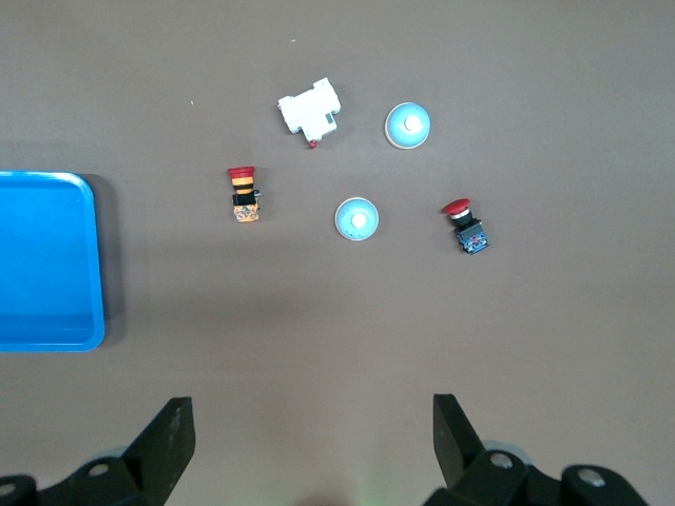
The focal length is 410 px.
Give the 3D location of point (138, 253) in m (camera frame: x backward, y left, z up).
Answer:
(-0.610, 0.302, 0.002)

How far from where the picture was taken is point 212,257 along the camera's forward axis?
2.020ft

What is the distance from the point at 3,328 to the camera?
2.020ft

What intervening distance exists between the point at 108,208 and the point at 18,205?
0.421 ft

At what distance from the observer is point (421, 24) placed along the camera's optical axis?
56.8 cm

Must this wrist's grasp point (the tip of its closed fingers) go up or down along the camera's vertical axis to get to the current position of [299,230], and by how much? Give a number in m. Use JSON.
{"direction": "up", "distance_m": 0.096}

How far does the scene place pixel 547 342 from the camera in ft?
2.158

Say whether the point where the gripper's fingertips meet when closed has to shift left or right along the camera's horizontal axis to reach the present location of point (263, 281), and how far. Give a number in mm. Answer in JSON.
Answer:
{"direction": "left", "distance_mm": 106}

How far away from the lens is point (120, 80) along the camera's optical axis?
0.567m

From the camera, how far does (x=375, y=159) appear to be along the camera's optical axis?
0.599 metres

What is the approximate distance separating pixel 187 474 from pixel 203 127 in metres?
0.564

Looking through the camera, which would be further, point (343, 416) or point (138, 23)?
point (343, 416)

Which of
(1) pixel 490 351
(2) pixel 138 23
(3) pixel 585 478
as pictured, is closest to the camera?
(3) pixel 585 478

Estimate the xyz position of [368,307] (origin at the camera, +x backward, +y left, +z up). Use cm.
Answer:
(-63.8, -4.5, -8.2)

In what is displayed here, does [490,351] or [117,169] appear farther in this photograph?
[490,351]

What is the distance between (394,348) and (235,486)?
361mm

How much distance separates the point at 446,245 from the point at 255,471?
1.608ft

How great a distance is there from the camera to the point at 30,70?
1.839ft

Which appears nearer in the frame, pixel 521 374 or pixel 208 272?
pixel 208 272

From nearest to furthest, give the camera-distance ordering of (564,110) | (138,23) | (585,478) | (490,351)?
(585,478), (138,23), (564,110), (490,351)

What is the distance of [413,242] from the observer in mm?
623

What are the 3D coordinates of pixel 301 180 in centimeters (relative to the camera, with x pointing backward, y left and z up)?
(-60.1, 5.7, 10.9)

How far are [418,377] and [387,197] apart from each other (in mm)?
295

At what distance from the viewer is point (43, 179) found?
0.558 m

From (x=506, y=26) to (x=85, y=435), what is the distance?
2.957 feet

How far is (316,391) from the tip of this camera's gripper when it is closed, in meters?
0.522

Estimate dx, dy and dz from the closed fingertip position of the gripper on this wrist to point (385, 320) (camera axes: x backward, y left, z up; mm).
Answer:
(-479, -83, -45)
